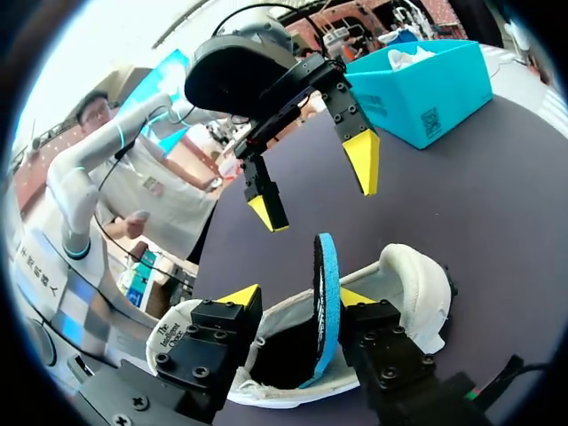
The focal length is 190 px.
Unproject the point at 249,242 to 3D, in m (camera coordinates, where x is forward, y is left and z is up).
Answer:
(0.414, 0.105, -0.055)

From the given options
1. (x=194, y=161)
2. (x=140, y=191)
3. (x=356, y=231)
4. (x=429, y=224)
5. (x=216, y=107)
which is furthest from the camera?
(x=194, y=161)

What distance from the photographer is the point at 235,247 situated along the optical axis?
447mm

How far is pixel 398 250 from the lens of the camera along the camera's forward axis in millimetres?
81

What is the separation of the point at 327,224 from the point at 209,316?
0.812 ft

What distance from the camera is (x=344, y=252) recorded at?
0.800 feet

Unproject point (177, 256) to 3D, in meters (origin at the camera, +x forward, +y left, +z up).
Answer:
(0.758, 0.569, -0.181)

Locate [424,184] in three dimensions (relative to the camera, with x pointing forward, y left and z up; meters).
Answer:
(0.216, -0.182, 0.048)

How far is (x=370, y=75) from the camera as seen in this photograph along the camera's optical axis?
8.81 inches

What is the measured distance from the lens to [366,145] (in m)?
0.10

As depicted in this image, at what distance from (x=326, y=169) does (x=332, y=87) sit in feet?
0.97

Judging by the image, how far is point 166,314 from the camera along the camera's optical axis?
0.287 ft

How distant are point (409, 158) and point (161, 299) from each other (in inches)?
90.72

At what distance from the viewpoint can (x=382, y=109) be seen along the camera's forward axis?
0.938ft

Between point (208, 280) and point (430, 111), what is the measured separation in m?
0.61

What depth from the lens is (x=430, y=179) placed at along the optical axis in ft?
0.70

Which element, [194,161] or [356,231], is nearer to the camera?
[356,231]

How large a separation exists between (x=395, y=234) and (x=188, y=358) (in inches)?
9.18

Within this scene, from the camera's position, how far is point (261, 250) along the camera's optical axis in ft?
1.21

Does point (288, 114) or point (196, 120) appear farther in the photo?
point (196, 120)

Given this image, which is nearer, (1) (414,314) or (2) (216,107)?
(1) (414,314)

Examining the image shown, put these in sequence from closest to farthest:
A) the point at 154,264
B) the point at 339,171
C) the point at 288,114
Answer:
the point at 288,114, the point at 339,171, the point at 154,264

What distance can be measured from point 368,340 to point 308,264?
0.697 ft
